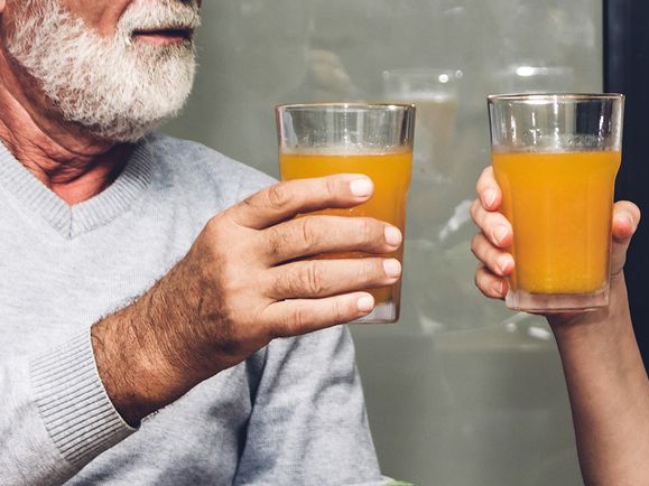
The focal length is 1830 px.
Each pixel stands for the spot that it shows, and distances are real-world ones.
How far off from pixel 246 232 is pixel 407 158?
0.48 feet

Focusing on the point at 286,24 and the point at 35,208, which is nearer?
the point at 35,208

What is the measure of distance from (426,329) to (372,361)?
93mm

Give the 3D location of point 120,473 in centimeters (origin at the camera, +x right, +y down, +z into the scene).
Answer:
(-22, 25, 201)

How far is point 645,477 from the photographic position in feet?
6.35

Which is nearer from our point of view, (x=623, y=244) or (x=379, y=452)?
(x=623, y=244)

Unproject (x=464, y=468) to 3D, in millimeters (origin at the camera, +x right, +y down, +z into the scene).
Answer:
(209, 338, 2724)

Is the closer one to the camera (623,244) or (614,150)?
(614,150)

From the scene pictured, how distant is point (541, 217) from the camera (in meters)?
1.54

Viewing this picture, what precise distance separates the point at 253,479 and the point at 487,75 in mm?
843

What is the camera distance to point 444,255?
2.72 metres

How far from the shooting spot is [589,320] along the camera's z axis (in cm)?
191

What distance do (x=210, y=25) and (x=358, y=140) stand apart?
130 centimetres

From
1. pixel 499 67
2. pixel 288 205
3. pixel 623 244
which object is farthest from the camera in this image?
pixel 499 67

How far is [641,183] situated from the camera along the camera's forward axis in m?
2.65

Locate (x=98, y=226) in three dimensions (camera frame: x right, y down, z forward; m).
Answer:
(-0.26, -0.02, 2.13)

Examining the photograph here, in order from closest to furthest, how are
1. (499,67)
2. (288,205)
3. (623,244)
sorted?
(288,205), (623,244), (499,67)

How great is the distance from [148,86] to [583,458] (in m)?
0.66

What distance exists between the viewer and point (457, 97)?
2.72 meters

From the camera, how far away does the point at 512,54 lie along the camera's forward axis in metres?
2.71

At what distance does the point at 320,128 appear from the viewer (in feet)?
4.80

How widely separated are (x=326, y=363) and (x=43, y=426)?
1.94 ft

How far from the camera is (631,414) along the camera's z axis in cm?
192
